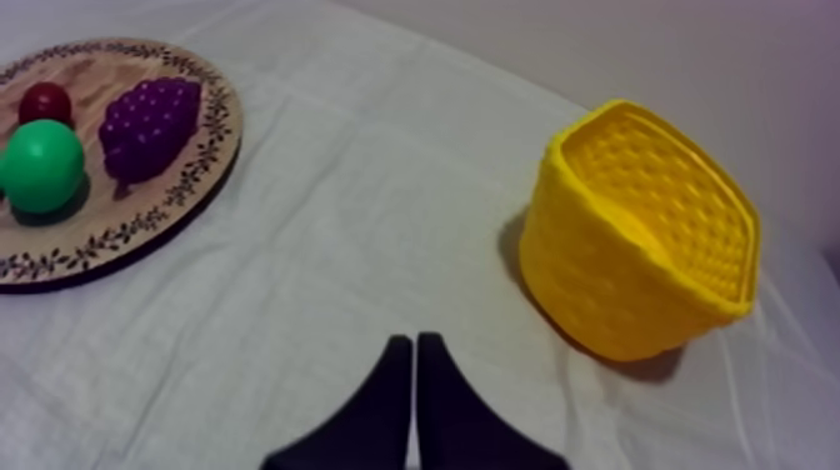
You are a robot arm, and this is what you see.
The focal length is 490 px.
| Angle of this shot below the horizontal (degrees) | 45 |
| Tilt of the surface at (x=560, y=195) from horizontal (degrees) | 81 |
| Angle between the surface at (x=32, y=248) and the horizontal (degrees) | 8 |
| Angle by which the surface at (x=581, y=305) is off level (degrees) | 85 |
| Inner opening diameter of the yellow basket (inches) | 8.2 |
